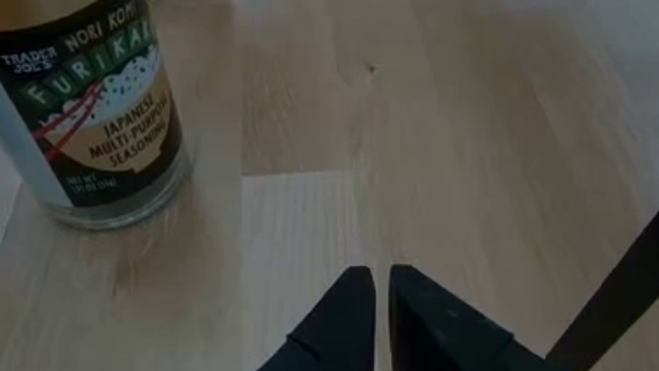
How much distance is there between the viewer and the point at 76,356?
18.1 centimetres

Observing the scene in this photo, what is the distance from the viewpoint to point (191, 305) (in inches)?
7.61

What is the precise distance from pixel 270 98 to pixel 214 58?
3.9cm

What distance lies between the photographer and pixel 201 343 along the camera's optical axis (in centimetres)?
18.5

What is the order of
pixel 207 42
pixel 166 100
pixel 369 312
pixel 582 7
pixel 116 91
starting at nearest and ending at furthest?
pixel 369 312, pixel 116 91, pixel 166 100, pixel 207 42, pixel 582 7

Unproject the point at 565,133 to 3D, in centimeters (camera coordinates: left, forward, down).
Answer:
(-10.3, 24.8, -2.2)

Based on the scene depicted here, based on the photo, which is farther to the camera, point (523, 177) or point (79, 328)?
point (523, 177)

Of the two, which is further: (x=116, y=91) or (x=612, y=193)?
(x=612, y=193)

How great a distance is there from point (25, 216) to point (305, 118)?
11.8 cm

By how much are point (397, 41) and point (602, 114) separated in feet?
0.331

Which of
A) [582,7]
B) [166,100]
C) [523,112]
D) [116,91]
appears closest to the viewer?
[116,91]

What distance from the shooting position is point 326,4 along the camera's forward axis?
11.79 inches

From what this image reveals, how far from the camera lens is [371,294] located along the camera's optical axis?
0.300ft

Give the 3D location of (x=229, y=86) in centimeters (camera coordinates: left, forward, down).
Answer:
(4.5, 26.0, -4.5)

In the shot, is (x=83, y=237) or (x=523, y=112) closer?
(x=83, y=237)

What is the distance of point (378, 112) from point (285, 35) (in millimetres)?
68

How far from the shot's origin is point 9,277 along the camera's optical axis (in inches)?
7.78

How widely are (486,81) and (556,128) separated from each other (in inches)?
1.54

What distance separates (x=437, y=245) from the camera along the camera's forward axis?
21.1 cm

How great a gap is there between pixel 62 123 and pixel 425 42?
6.99 inches

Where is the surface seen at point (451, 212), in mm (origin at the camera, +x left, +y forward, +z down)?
(-47, 221, 11)

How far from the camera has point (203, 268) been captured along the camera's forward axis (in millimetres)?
202

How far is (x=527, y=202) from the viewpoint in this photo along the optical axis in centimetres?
22.5
